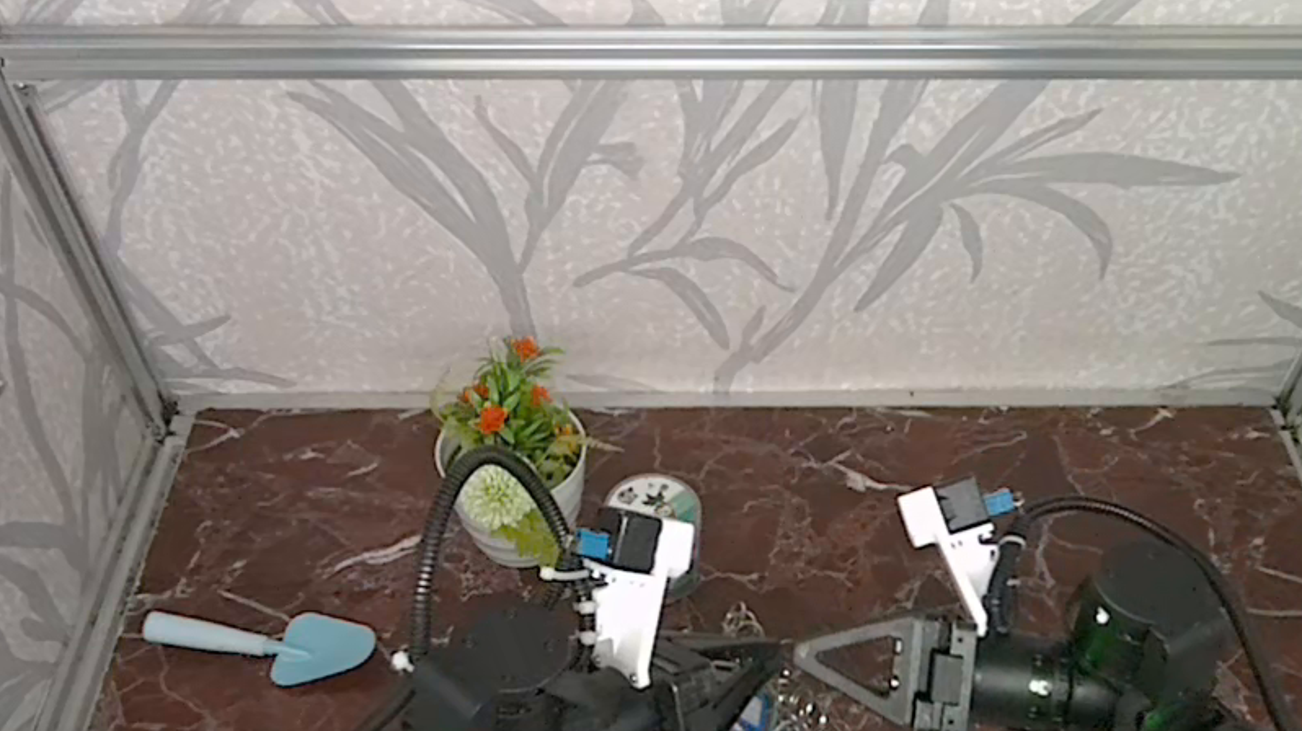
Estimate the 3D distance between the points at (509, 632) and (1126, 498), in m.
0.796
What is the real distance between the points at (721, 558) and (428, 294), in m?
0.392
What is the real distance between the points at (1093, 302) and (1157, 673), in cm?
68.1
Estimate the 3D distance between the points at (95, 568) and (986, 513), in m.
0.885
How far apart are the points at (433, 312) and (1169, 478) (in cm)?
75.0
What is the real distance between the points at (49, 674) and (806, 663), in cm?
75.0
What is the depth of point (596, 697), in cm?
57.3
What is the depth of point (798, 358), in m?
1.245
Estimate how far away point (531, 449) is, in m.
1.022
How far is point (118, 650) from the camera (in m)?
1.049
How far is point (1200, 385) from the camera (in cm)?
128.5
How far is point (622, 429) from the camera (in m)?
1.223
